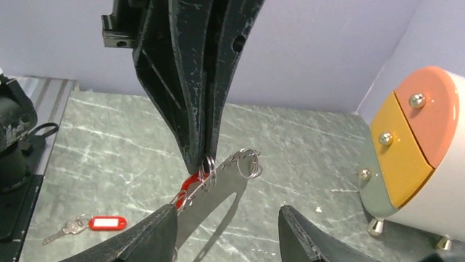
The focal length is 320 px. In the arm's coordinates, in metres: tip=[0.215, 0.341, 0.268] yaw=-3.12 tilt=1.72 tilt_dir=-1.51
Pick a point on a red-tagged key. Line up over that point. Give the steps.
Red-tagged key: pixel (101, 223)
Going straight down, the gripper lands: below the picture
Offset right in the picture ≈ -0.129 m
Offset up in the picture ≈ 0.174 m
Picture right, in the arm's axes = (cos(yaw), sin(yaw)) = (cos(-3.12), sin(-3.12)) = (-1.000, -0.022)
Picture up, in the arm's axes = (-sin(yaw), cos(yaw)) = (0.022, -1.000)
Move = offset right × picture right + offset up × picture up = -0.129 × (-1.000, -0.022) + 0.174 × (0.022, -1.000) = (0.133, -0.171) m
Target = tip + move = (0.215, 0.341) + (0.133, -0.171) = (0.348, 0.170) m
Length of the move = √(0.133² + (-0.171)²) = 0.217 m
Lined up before the move (within 0.02 m)? 0.217 ≥ 0.02, so no
